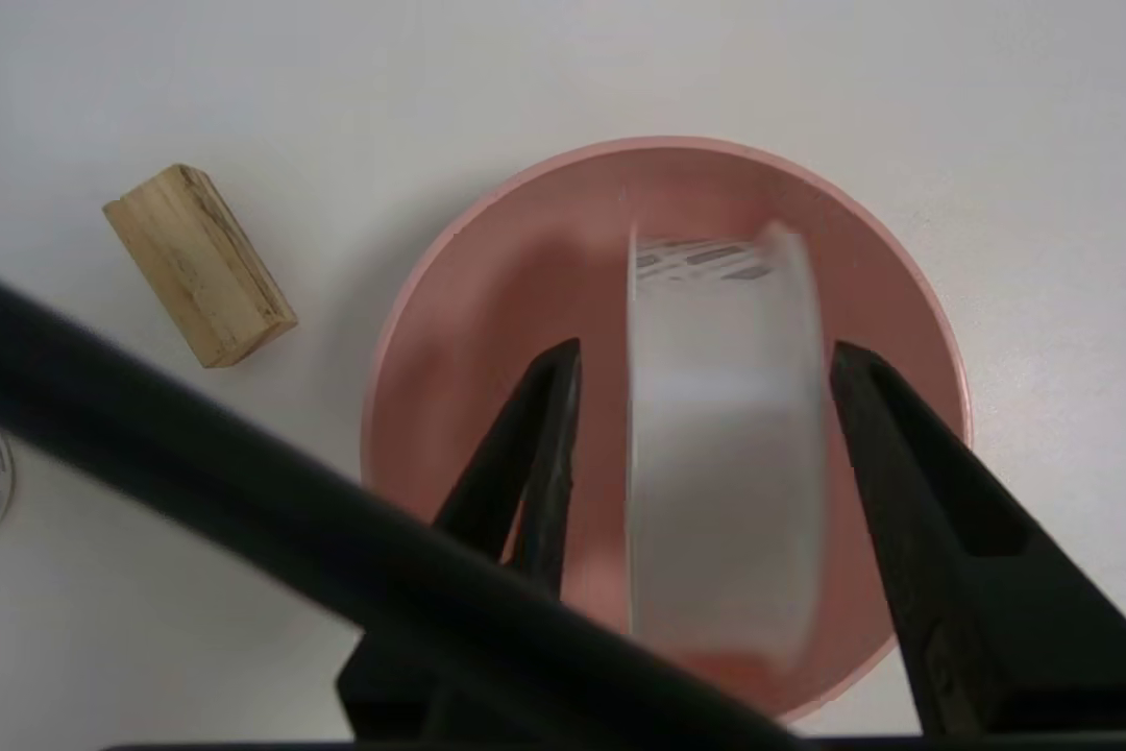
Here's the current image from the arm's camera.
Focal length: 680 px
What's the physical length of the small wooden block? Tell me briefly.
Looks like 64 millimetres.
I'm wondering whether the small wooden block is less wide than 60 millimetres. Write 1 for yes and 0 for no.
1
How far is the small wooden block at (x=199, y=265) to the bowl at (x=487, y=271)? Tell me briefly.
Roughly 111 millimetres.
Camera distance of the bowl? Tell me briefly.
Its depth is about 184 millimetres.
